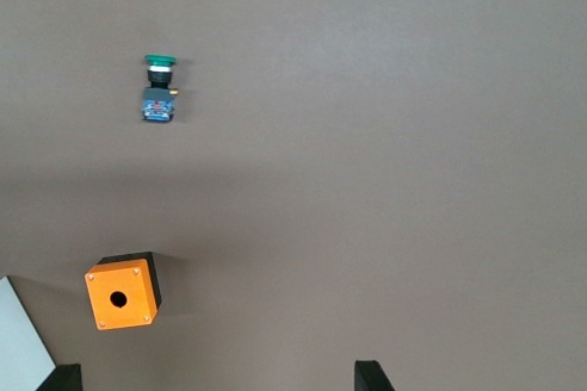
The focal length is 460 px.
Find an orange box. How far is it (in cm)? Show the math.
Position in the image: (123, 286)
Edges: (89, 295), (158, 287)
Size in pixels = √((158 - 89)² + (295 - 287)²) = 69 px
True size ≈ 8.7 cm
Depth = focal length × true size / size in pixels = 460 × 8.7 / 69 = 58.0 cm
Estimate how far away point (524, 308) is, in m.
0.633
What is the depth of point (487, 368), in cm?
65.6
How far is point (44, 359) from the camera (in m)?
0.656
